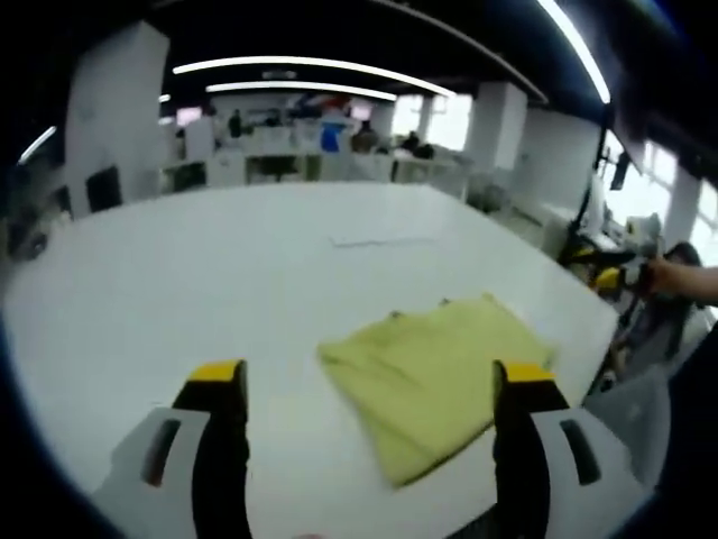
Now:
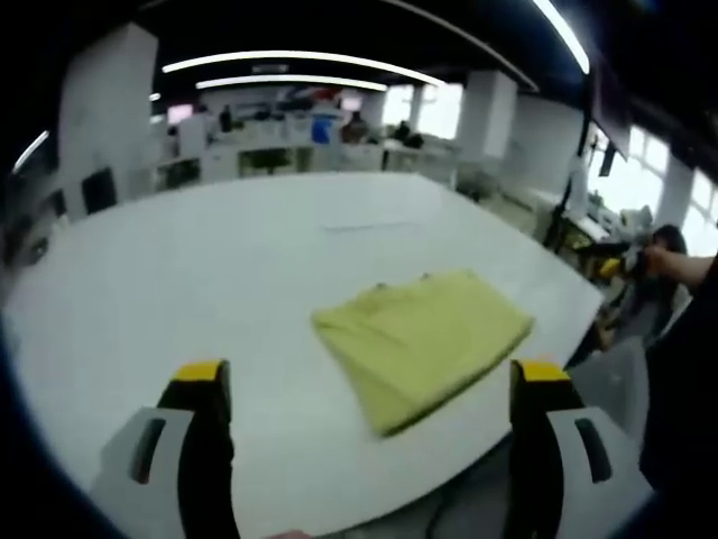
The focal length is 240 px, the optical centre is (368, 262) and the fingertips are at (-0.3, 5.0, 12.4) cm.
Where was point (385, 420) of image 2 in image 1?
[399, 470]
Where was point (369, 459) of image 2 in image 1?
[383, 508]
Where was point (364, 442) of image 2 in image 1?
[377, 491]
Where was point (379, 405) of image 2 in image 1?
[392, 453]
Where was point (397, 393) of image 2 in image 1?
[412, 440]
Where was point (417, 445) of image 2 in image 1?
[434, 493]
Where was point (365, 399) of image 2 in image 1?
[376, 445]
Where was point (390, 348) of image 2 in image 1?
[407, 388]
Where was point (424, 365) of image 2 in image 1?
[443, 406]
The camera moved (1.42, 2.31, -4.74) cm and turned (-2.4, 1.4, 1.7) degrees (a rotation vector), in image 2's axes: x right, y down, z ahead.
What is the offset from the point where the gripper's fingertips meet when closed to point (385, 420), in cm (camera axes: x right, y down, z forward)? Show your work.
Same point in image 1: (399, 470)
Lens distortion: too large to triangulate
Depth: about 23.3 cm
Right of the camera: about 1.9 cm
Down from the camera: about 18.3 cm
From the fingertips = (right, down, depth) - fingertips = (1.9, 18.3, 23.3) - (-0.3, 5.0, 12.4) = (2.2, 13.3, 10.9) cm
Between the fingers? no
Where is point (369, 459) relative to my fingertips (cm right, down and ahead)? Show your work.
Same point in image 1: (383, 508)
Lens distortion: too large to triangulate
Depth: about 19.3 cm
Right of the camera: about 0.1 cm
Down from the camera: about 21.2 cm
From the fingertips = (right, down, depth) - fingertips = (0.1, 21.2, 19.3) - (-0.3, 5.0, 12.4) = (0.4, 16.2, 6.9) cm
Between the fingers? no
